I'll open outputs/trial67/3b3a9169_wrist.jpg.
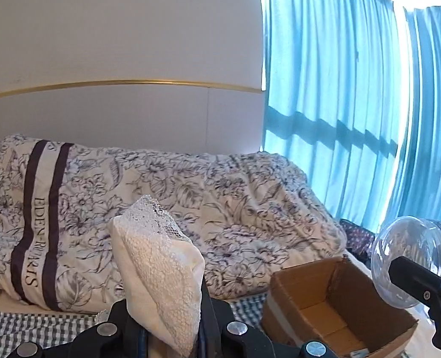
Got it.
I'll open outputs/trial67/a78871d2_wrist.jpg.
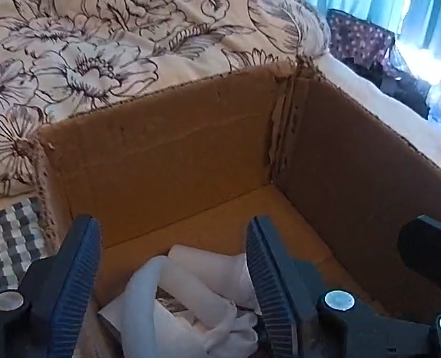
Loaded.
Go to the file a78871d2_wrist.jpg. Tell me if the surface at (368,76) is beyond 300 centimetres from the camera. No.
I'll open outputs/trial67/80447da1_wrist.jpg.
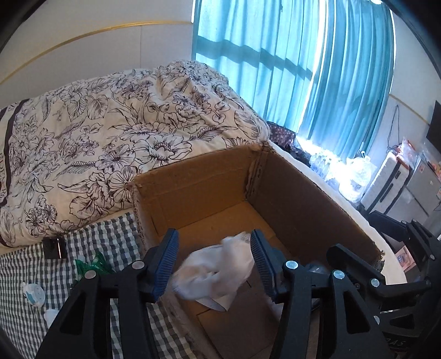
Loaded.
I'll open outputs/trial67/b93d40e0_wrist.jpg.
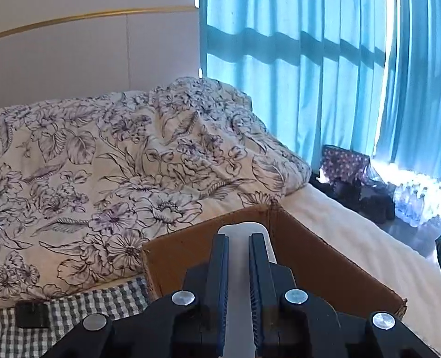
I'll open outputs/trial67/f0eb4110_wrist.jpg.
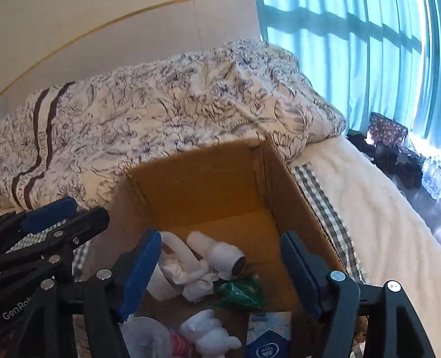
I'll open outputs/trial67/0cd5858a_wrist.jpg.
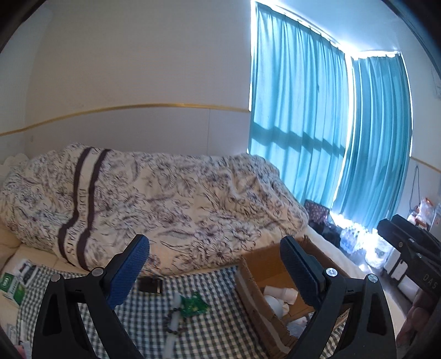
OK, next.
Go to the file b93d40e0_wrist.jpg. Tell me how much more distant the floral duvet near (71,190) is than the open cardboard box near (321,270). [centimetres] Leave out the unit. 22.9
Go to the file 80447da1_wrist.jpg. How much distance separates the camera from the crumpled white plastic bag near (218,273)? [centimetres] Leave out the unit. 15.2
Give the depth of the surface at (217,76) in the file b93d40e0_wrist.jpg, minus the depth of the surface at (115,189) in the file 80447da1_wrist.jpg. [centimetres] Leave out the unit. 109.2
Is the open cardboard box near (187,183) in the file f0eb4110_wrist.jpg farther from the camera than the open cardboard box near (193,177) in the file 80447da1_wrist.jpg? Yes.
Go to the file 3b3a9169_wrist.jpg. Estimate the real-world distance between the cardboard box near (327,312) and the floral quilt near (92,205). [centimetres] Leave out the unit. 75.3
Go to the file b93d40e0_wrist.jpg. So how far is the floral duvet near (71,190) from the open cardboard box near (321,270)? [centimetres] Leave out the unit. 55.1
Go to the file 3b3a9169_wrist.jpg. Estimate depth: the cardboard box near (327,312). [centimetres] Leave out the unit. 57.9
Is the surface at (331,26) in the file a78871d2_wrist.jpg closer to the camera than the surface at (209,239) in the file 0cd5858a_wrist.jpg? No.
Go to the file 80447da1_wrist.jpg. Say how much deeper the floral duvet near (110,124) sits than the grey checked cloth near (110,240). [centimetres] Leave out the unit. 11.8
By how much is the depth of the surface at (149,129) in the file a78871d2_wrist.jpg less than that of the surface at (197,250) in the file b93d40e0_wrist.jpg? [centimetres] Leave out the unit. 14.4
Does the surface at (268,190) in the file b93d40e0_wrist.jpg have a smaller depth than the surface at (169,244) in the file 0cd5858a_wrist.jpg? No.
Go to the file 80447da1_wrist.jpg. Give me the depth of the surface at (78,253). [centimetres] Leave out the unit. 25.3
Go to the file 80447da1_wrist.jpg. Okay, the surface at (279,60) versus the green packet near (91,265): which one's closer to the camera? green packet near (91,265)
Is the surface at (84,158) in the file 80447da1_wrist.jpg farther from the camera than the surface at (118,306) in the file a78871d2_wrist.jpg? Yes.
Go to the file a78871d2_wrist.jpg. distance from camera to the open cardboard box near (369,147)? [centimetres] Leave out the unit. 28.7
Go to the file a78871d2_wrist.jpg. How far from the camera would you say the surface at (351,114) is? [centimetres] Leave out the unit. 29.2
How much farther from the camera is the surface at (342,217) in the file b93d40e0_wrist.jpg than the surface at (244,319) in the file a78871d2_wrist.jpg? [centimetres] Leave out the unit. 35.2
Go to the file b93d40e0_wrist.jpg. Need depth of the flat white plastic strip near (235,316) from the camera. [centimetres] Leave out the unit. 11.1
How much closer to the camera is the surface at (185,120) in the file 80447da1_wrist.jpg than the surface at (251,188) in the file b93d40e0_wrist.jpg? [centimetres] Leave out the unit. 18.7
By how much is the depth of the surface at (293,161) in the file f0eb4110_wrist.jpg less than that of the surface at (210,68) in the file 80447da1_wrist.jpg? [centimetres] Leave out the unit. 18.2
